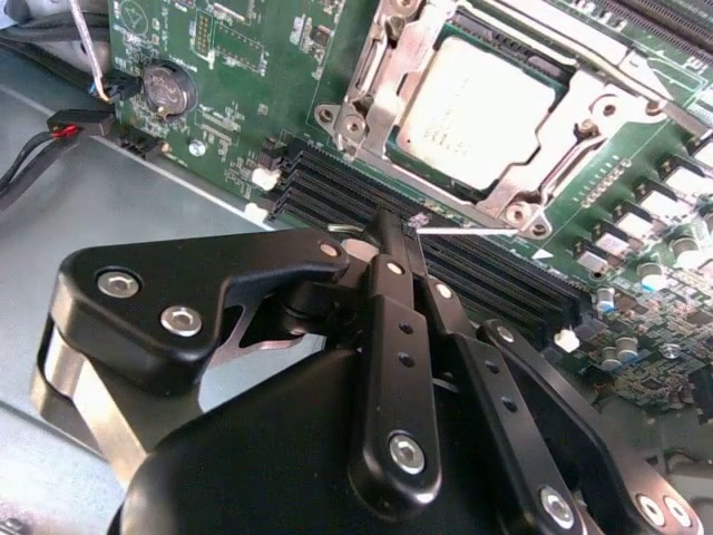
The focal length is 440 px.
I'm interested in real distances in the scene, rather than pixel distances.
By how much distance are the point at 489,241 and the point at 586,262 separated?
38 mm

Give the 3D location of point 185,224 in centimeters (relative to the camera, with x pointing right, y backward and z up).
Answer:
(-7.7, -19.9, 1.8)

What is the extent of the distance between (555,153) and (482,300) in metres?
0.080

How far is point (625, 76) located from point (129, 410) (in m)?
0.150

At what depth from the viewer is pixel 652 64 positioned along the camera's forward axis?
0.125 m

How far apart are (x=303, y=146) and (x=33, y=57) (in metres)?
0.156

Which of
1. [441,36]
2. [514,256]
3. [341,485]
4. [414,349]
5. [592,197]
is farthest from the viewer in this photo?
[514,256]

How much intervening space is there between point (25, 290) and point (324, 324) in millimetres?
119

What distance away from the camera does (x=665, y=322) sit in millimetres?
182

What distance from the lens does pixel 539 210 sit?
0.528 feet

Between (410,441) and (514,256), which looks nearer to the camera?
(410,441)

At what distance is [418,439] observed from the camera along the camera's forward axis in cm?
6.5

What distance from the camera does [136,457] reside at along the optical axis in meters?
0.062

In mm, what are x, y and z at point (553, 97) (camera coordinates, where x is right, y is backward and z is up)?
(60, -133, 51)

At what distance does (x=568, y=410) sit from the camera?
9.7cm

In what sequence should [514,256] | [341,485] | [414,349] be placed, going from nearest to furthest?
[341,485] < [414,349] < [514,256]

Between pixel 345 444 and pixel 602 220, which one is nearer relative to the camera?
pixel 345 444

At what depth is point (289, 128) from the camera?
0.181 m

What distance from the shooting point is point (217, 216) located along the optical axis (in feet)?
0.682

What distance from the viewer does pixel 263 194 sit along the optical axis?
184 mm

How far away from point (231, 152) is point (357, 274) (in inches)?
4.42

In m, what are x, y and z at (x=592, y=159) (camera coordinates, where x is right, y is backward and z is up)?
(0.080, -0.148, 0.036)

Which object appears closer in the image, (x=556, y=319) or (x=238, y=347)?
(x=238, y=347)
